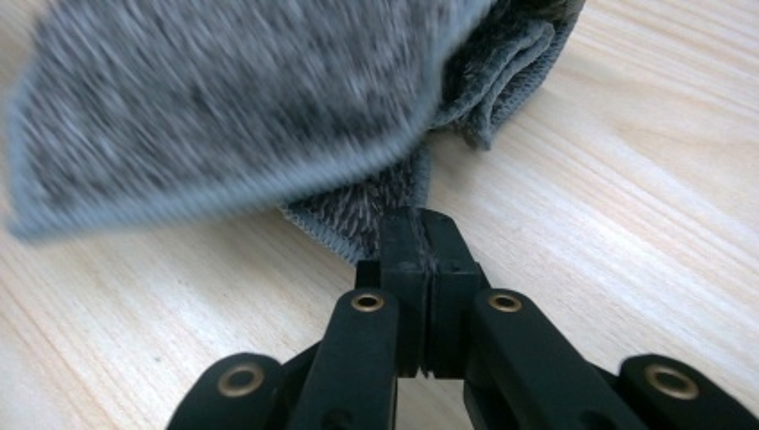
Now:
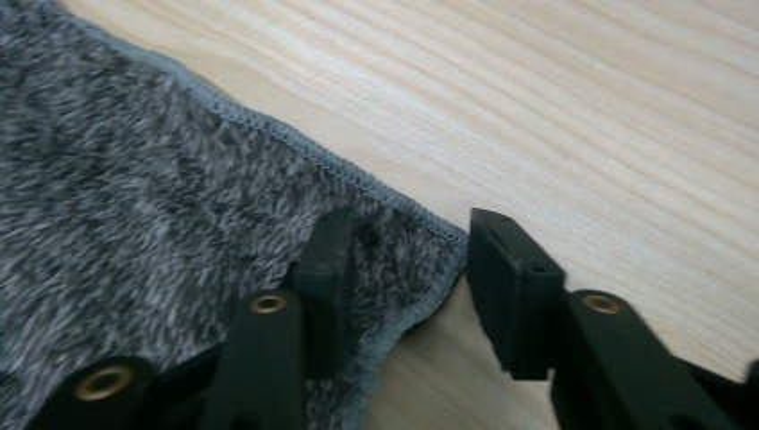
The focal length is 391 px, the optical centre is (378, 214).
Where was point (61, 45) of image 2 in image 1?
out of view
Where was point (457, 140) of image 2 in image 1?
[726, 78]
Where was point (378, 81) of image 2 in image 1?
[640, 31]
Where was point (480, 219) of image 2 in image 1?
on the gripper
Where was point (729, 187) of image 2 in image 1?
out of view
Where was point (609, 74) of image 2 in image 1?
out of view
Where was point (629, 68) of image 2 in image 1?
out of view
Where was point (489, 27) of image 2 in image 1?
out of view
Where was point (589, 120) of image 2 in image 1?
out of view
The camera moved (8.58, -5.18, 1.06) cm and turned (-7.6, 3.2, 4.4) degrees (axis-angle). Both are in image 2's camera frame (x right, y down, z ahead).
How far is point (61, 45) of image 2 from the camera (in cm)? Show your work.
Match in image 1: out of view, so can't triangulate
Depth ≈ 12.2 cm
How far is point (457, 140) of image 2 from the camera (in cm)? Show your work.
Match in image 1: (726, 78)
Lens distortion: small
Without the rotation = (726, 78) rotated by (7.6, -3.2, -4.4) degrees = (695, -2)
Parallax in x = 695 − 457 = 238 px
Pixels from centre = 695 − 378 = 317 px
Depth = (focal length × move right − pixels from centre × move ahead) / parallax = (391 × 8.58 − 317 × 1.06) / 238 = (3354.78 − 336.02) / 238 = 3018.76 / 238 = 12.7 cm
